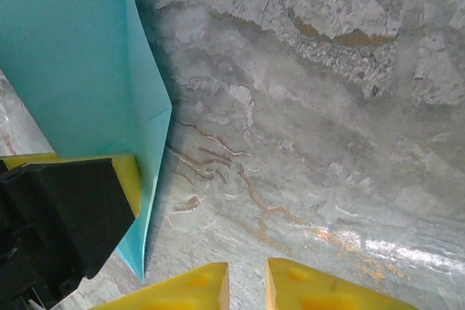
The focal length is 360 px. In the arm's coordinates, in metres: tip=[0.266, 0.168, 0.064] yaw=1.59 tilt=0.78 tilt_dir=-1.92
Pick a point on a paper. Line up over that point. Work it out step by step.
Paper: at (55, 17)
Spot straight below the gripper: (342, 218)
Error right in the image ≈ -0.140 m
Error up in the image ≈ 0.083 m
Image right, in the arm's axes = (cos(yaw), sin(yaw)) = (cos(1.59), sin(1.59)) = (-0.019, 1.000)
Image up, in the arm's axes = (-sin(yaw), cos(yaw)) = (-1.000, -0.019)
Move = error right × image right + error up × image up = -0.140 × (-0.019, 1.000) + 0.083 × (-1.000, -0.019) = (-0.080, -0.142) m
Target = tip + move = (0.266, 0.168) + (-0.080, -0.142) = (0.186, 0.026) m
Distance to move = √((-0.080)² + (-0.142)²) = 0.163 m
Lined up already (within 0.02 m)? 0.163 ≥ 0.02, so no
